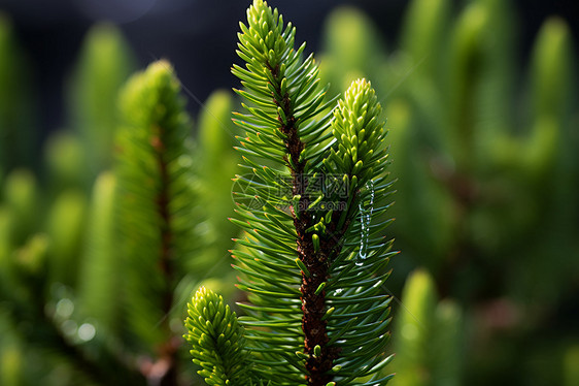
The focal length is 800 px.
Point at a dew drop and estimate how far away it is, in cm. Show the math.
Location: (365, 224)
Endpoints: (360, 265), (370, 180)
Apparent size = sqrt((370 - 360)^2 + (265 - 180)^2) = 86 px
Actual size ≈ 2.0 cm
Depth = focal length * actual size / apparent size = 800 * 2.0 / 86 = 18.6 cm
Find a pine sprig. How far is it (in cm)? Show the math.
Location: (156, 203)
Endpoints: (152, 64), (168, 374)
Apparent size = sqrt((168 - 152)^2 + (374 - 64)^2) = 310 px
Actual size ≈ 9.7 cm
Depth = focal length * actual size / apparent size = 800 * 9.7 / 310 = 25.0 cm
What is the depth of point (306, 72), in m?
0.18
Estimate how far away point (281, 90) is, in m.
0.18
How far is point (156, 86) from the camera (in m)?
0.23
